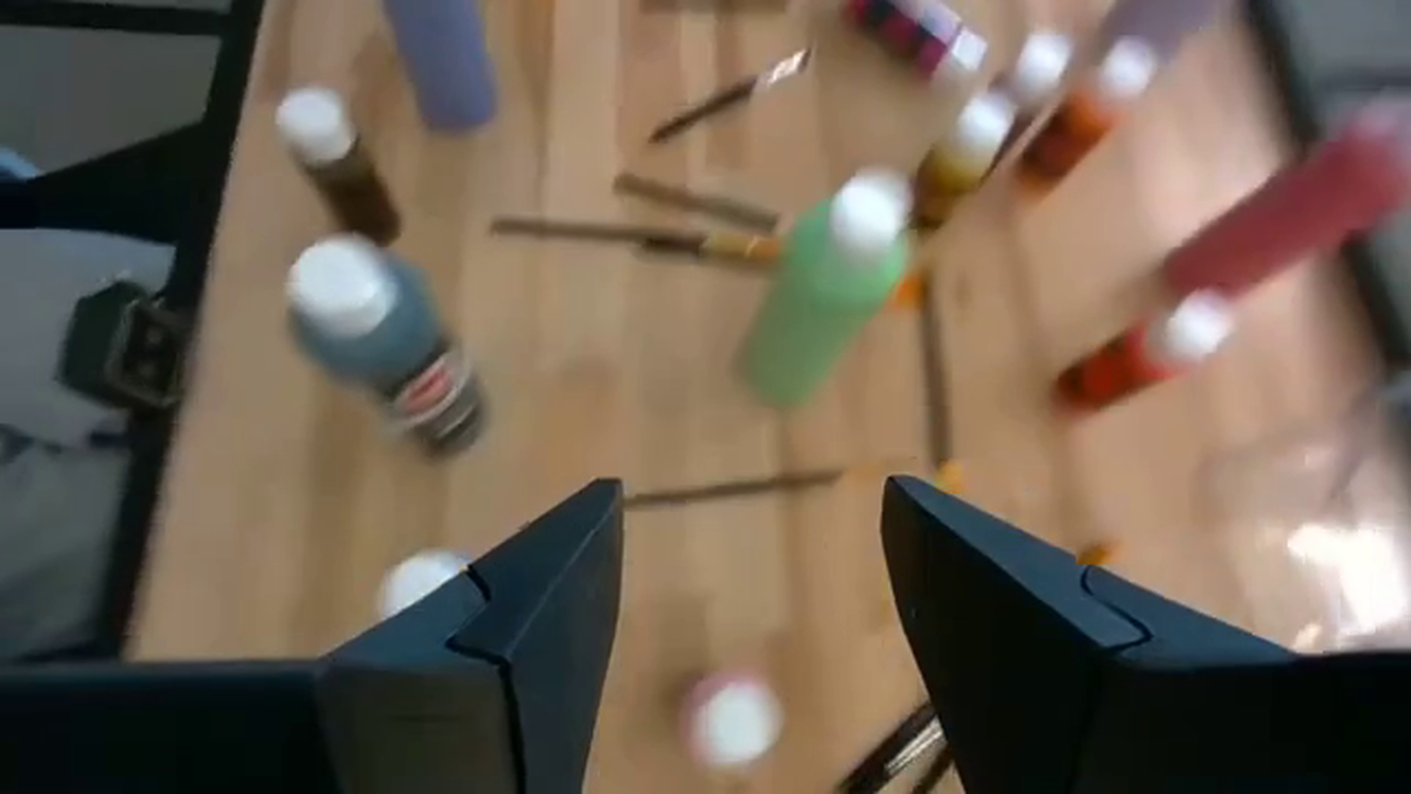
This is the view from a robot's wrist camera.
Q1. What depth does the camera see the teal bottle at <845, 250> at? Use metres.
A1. ~0.27 metres

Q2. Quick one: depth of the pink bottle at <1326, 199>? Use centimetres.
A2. ~37 centimetres

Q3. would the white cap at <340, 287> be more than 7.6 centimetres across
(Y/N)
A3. N

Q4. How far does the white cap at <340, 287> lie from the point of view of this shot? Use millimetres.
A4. ~236 millimetres

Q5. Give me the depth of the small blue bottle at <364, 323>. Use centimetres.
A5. ~25 centimetres

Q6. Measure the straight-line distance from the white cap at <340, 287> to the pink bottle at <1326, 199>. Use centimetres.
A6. ~47 centimetres

